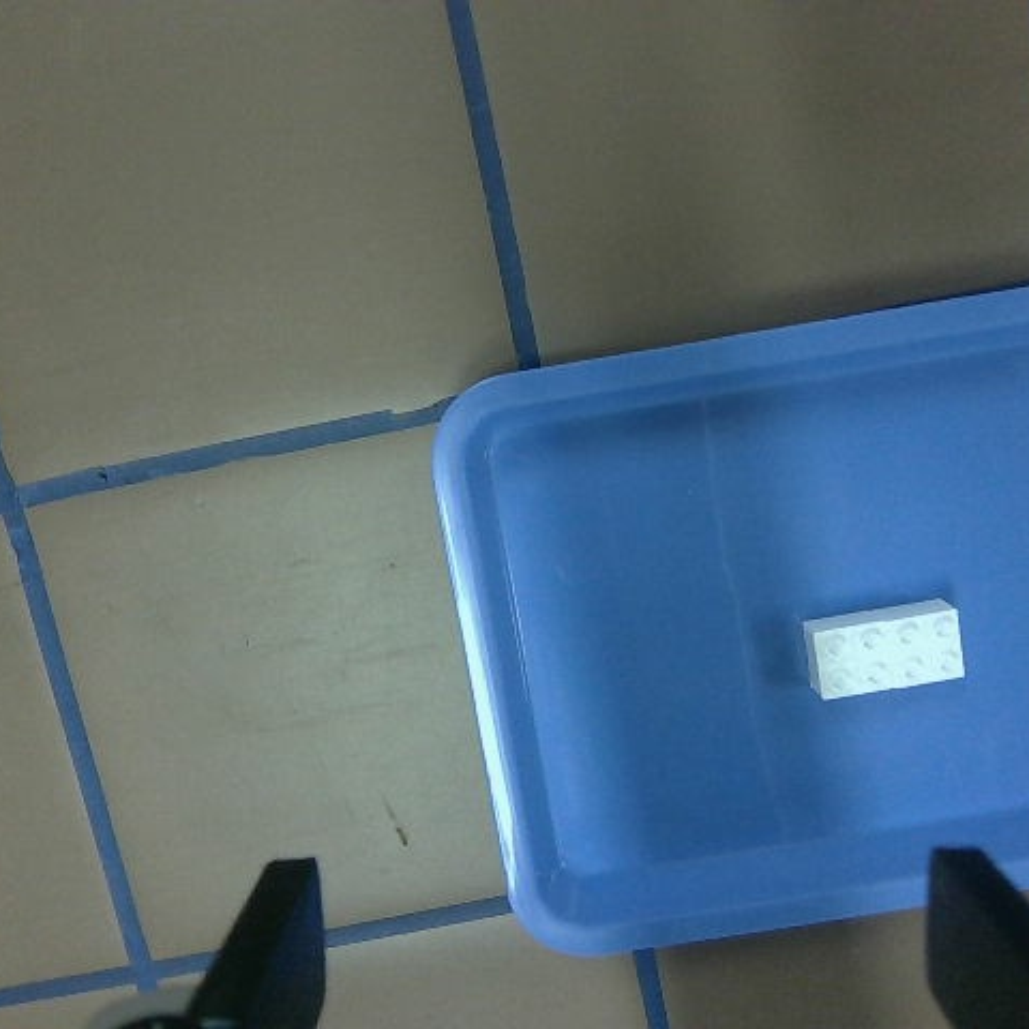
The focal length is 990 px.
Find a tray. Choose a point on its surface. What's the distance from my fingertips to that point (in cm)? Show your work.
Where the fingertips would meet: at (616, 875), depth: about 16.0 cm
Tray: at (491, 710), depth: about 44.0 cm
Ahead = object depth - fingertip depth = 44.0 - 16.0 = 28.0 cm
Right of the fingertips: about -3.3 cm
Down from the fingertips: about 2.8 cm
Straight-line distance = sqrt(ahead^2 + right^2 + down^2) = sqrt(28.0^2 + (-3.3)^2 + 2.8^2) = 28.3 cm
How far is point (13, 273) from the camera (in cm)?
43.4
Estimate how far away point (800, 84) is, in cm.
42.4
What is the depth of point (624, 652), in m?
0.462
